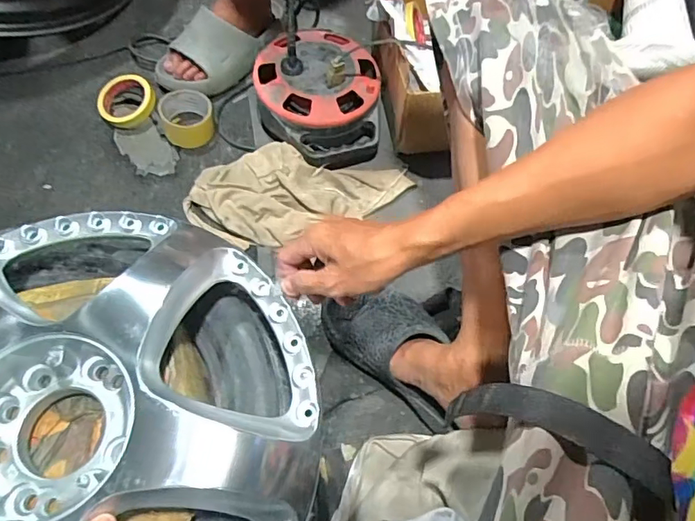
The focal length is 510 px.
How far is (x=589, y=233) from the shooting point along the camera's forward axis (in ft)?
1.288

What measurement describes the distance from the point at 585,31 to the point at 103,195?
689 millimetres

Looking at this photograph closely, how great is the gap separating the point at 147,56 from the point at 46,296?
0.616 m

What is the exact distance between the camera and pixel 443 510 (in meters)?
0.521

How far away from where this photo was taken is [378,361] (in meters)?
0.622

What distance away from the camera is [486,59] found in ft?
1.469

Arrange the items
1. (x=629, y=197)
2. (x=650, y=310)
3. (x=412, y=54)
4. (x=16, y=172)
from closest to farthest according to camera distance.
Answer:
(x=650, y=310) < (x=629, y=197) < (x=412, y=54) < (x=16, y=172)

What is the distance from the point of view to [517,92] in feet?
1.439

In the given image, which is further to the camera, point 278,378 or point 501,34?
point 278,378

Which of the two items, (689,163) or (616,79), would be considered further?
(616,79)

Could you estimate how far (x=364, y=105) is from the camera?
2.652 feet

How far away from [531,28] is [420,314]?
360 millimetres

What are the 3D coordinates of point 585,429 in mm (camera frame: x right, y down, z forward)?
(128, 91, 273)

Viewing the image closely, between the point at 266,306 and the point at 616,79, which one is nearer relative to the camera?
the point at 616,79

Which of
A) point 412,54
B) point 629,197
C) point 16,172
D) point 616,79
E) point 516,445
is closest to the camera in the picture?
point 516,445

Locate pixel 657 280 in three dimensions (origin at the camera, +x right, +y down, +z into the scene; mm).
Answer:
(203, 13, 333)

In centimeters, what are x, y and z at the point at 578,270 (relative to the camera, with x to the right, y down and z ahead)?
(16.9, 0.7, 37.4)

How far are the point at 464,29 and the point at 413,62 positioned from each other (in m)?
0.255

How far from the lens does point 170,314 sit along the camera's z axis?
452mm

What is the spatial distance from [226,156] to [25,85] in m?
0.406

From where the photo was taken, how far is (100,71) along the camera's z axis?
0.932 m

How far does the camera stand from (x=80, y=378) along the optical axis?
1.503ft

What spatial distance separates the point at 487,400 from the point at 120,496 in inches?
10.93
